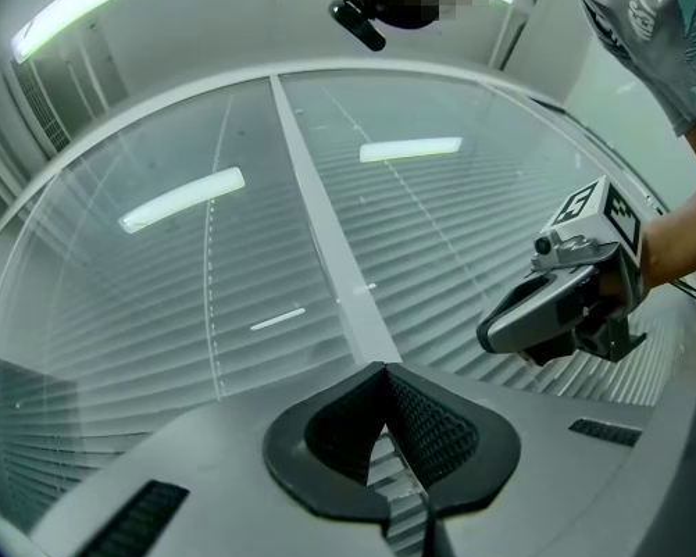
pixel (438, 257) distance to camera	27.9 centimeters
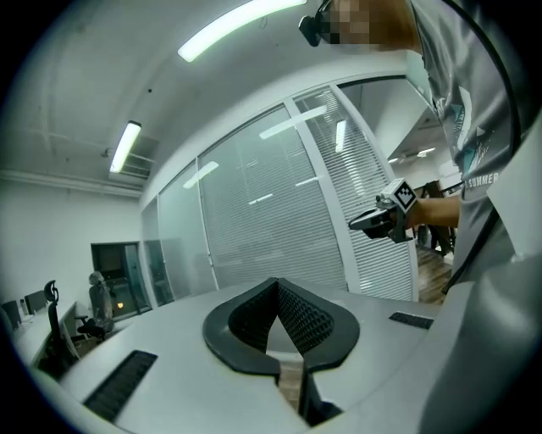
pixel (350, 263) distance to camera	78.9 centimeters
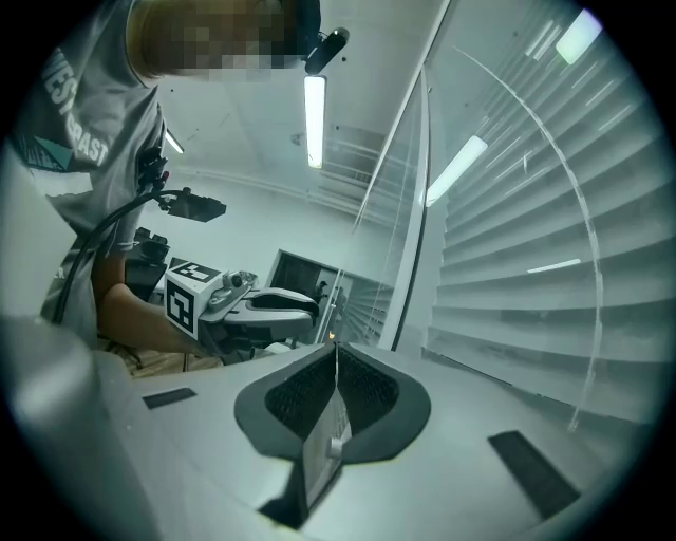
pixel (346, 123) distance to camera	206.0 centimeters
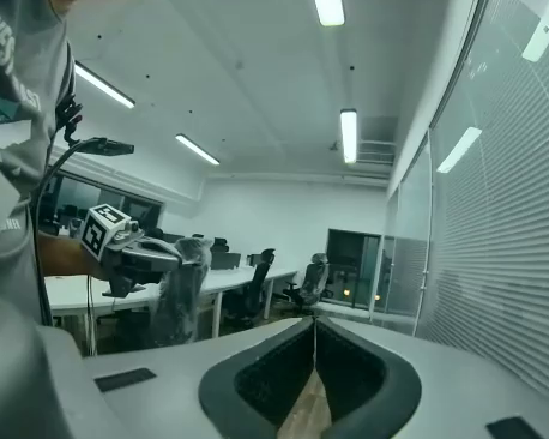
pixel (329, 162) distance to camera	427.8 centimeters
